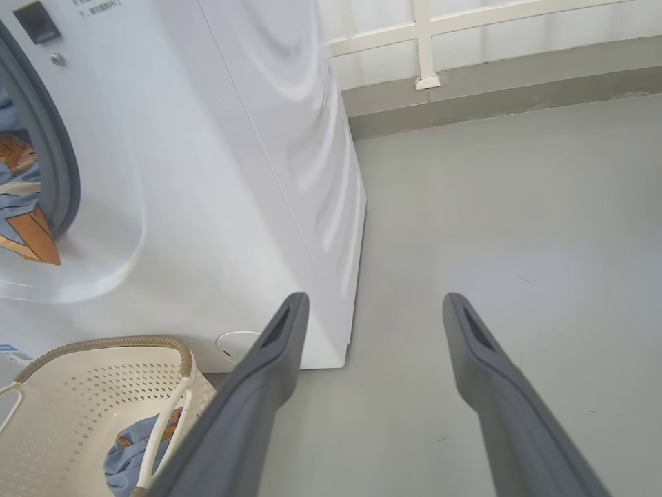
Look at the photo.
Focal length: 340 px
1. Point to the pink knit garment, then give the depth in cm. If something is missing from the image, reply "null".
null
